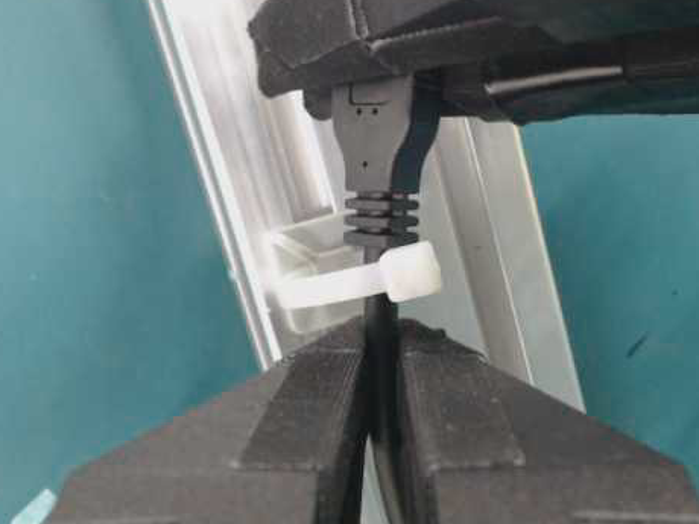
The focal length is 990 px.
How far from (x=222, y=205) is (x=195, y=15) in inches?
1.35

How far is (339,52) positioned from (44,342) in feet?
0.351

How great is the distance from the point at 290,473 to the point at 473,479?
0.017m

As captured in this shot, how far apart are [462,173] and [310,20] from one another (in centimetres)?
7.7

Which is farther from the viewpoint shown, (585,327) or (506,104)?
(585,327)

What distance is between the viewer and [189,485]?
3.39 inches

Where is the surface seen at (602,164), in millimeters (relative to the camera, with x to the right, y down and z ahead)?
(58, -22, 227)

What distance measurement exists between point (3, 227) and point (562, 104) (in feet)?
0.391

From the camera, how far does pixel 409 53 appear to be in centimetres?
11.3

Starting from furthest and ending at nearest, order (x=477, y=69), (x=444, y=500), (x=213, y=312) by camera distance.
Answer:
(x=213, y=312), (x=477, y=69), (x=444, y=500)

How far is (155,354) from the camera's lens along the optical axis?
20.5 cm

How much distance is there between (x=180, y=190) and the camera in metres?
0.203

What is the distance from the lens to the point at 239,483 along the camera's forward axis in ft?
0.286

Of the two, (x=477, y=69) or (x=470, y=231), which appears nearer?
(x=477, y=69)

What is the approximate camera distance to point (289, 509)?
87 millimetres

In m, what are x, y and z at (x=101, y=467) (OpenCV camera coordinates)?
(-0.023, 0.019, 0.090)

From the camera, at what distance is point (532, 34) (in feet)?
0.341

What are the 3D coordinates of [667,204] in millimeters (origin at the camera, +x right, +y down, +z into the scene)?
(75, -14, 233)

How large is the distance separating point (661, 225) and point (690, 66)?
129 millimetres

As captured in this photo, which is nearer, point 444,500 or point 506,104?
point 444,500

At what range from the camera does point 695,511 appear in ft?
0.260

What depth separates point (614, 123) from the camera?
22.7 cm

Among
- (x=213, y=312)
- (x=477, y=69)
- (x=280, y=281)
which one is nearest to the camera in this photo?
(x=477, y=69)
